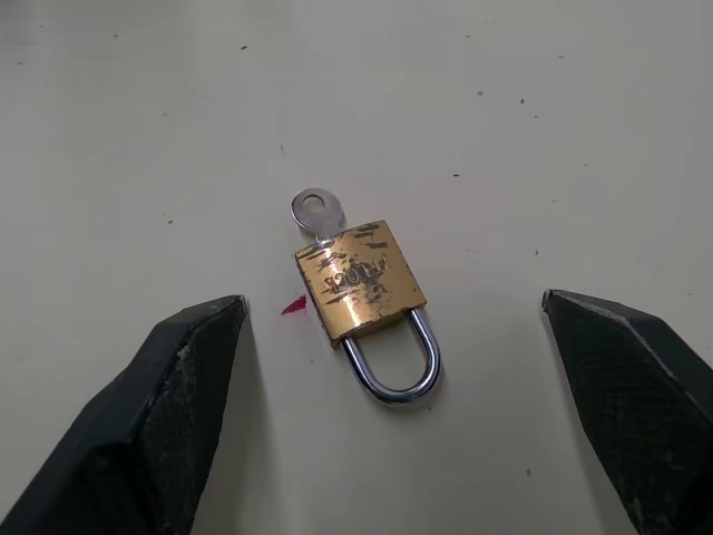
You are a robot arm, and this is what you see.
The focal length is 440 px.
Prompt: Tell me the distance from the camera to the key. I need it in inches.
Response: 4.6 inches

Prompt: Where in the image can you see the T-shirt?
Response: T-shirt not visible

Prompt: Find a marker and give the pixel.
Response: marker not visible

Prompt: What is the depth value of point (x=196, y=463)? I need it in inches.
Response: 2.9 inches

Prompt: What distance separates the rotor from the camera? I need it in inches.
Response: not in the image

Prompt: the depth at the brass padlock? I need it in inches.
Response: 3.9 inches

